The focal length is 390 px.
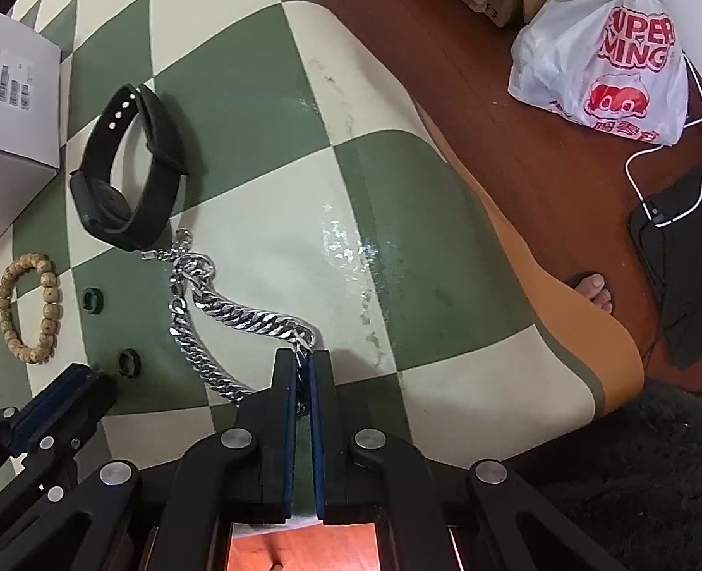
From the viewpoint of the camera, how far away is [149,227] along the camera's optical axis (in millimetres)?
133

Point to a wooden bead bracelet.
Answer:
(30, 311)

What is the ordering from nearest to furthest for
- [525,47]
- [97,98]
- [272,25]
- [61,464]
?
[61,464] < [272,25] < [97,98] < [525,47]

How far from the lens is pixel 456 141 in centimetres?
52.7

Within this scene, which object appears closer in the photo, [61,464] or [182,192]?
[61,464]

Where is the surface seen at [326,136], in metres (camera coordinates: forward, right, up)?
(0.129, -0.008, 0.052)

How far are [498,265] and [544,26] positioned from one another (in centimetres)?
47.8

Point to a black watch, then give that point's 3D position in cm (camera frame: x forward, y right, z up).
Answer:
(128, 167), at (15.5, -10.3, 5.5)

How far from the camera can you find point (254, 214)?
136 mm

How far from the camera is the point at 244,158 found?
13.8 cm

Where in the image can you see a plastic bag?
(615, 60)

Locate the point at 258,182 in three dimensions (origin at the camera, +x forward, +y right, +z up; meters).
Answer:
(0.136, -0.034, 0.038)

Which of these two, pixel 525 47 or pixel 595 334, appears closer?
pixel 595 334

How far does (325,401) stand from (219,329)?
0.064 metres

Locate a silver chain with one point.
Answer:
(229, 319)

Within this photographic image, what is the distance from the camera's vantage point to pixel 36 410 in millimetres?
117

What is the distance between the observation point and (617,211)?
0.464m

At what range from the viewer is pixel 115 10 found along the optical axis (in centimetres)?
16.8

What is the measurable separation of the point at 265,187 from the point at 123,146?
8.7 cm

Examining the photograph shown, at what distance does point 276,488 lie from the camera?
68 mm

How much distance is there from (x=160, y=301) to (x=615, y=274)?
561mm

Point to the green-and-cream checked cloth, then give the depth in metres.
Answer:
(242,98), 0.139 metres
